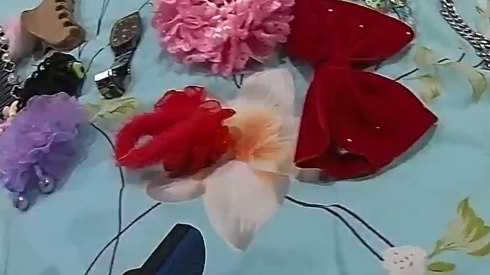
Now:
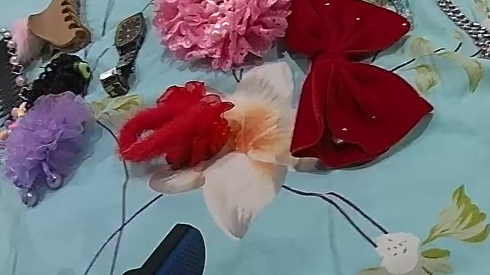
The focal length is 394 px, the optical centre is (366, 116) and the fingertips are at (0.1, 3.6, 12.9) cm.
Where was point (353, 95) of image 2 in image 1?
[357, 105]
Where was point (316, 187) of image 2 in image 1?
[320, 199]
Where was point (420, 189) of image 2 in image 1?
[425, 201]
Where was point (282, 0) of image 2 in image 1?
[285, 4]
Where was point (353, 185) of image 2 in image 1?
[358, 197]
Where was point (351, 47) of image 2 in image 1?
[354, 55]
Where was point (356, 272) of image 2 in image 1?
out of view
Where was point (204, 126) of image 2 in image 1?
[205, 133]
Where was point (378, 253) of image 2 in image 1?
[384, 266]
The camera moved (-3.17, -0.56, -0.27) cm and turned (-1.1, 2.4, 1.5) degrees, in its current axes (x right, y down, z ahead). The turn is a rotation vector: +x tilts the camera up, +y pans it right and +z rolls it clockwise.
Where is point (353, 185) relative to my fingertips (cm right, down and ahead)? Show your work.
Same point in image 1: (358, 197)
Lens distortion: small
Corrected for the turn = (358, 197) rotated by (1.1, -2.4, -1.5) degrees = (344, 190)
Shift in x = 344 - 353 = -9 px, too small to triangulate
Depth by eye ≈ 18.7 cm
Right of the camera = (x - centre x) · depth / focal length = (353 - 366) · 18.7 / 394 = -0.6 cm
Down from the camera = (y - centre y) · depth / focal length = (185 - 116) · 18.7 / 394 = 3.3 cm
Offset = (right, down, depth) - fingertips = (-0.6, 3.3, 18.7) - (0.1, 3.6, 12.9) = (-0.7, -0.3, 5.8) cm
Would the fingertips close on that exact spot? no
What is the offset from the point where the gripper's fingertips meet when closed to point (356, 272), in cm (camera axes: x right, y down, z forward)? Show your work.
Same point in image 1: out of view, so can't triangulate
Depth by eye ≈ 15.9 cm
Right of the camera ≈ -0.4 cm
Down from the camera ≈ 6.7 cm
Offset = (right, down, depth) - fingertips = (-0.4, 6.7, 15.9) - (0.1, 3.6, 12.9) = (-0.5, 3.1, 3.0) cm
Would the fingertips close on that exact spot? no
